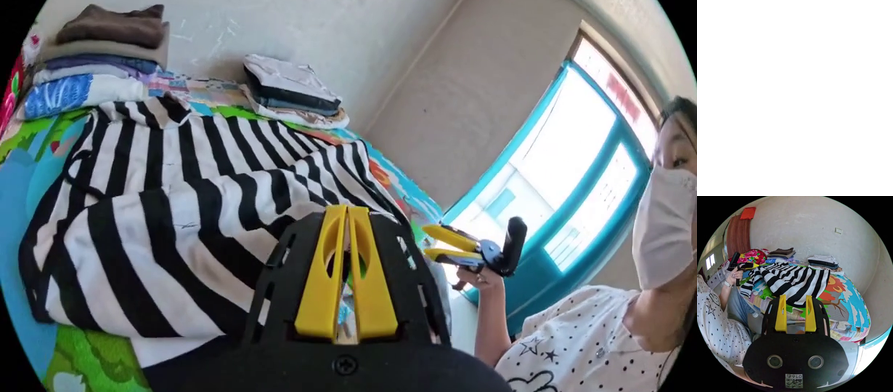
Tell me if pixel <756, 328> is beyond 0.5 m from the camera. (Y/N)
Y
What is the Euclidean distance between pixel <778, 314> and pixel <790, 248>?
approximately 1.464 m
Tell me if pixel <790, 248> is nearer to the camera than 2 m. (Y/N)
Y
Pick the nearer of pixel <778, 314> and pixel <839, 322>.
pixel <778, 314>
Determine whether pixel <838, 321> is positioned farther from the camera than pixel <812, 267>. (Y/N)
N
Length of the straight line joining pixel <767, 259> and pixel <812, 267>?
approximately 0.986 m
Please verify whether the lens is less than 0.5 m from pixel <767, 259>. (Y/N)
N
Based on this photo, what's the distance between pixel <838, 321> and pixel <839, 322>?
approximately 0.010 m
